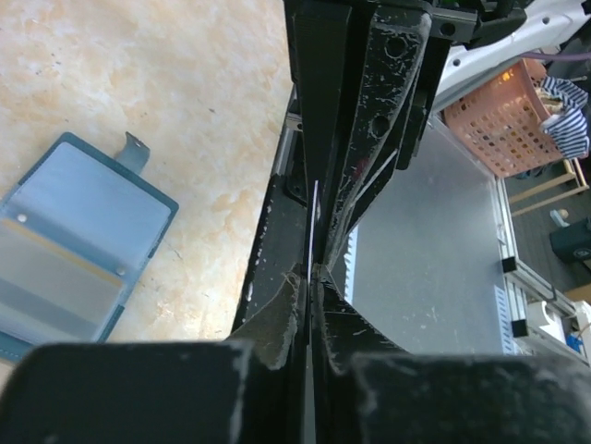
How far is pixel <496, 154> from where the picture was taken?
a: 84.4 cm b: 42.3 cm
a
Can you estimate how far pixel <348, 152> is from pixel <496, 154>?
a: 43.8 cm b: 79.1 cm
b
Where along the depth axis is pixel <39, 149>, counting from the camera?
a: 143.1 cm b: 29.9 cm c: 313.1 cm d: 65.4 cm
b
Say the depth of pixel <102, 275>.
a: 28.6 cm b: 17.9 cm
a
I want to know how far pixel <348, 152> is from the camera.
a: 6.1 cm b: 17.8 cm c: 3.6 cm d: 10.4 cm
b
In this picture, how far from the camera is pixel <210, 301>?
a: 15.9 cm b: 34.2 cm
b
